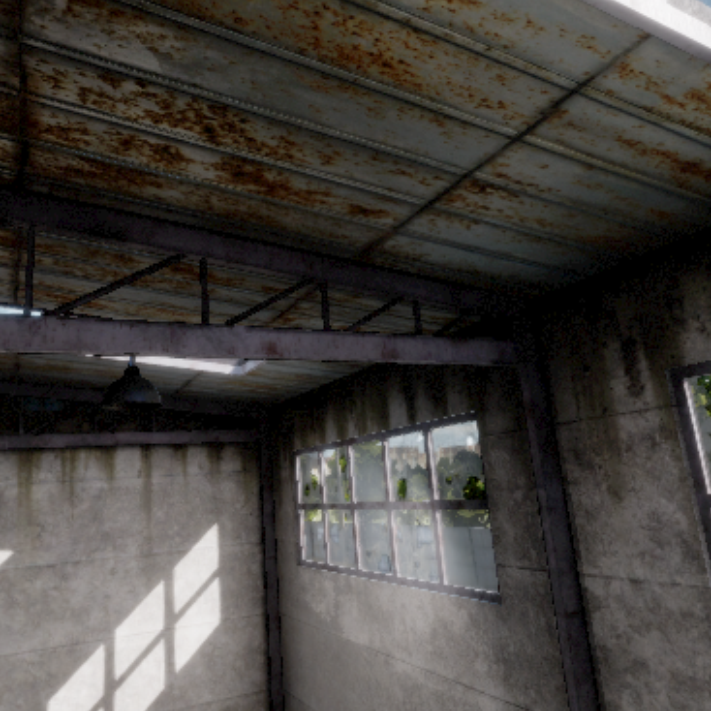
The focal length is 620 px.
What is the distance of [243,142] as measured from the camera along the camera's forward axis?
3.79 metres

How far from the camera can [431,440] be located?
324 inches

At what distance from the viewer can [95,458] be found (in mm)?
11460

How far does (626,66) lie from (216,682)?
474 inches

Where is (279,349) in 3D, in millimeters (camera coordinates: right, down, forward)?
(-629, -55, 5049)

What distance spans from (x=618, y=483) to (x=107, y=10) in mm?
5240

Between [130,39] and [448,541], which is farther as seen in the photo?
[448,541]

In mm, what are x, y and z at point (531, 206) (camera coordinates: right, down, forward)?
(1288, -1108, 4607)

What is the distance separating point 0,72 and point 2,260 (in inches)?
114

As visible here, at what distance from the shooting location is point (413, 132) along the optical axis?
3.71 m

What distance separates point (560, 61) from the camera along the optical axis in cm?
313

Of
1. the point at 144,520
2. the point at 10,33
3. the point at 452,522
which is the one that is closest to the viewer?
the point at 10,33

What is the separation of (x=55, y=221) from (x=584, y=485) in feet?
16.7

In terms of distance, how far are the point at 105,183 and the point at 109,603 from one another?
924 cm

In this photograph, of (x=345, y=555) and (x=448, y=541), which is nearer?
(x=448, y=541)

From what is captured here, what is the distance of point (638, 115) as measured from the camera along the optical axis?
11.7 ft

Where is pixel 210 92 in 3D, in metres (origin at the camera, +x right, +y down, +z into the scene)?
(-0.81, -1.46, 3.32)

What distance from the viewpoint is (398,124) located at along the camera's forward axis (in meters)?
3.63

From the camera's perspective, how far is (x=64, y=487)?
437 inches

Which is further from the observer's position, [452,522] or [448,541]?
[452,522]

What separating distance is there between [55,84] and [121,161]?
2.54 feet

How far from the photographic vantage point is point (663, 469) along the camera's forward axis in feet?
17.2

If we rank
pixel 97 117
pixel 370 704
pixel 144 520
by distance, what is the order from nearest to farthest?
pixel 97 117
pixel 370 704
pixel 144 520
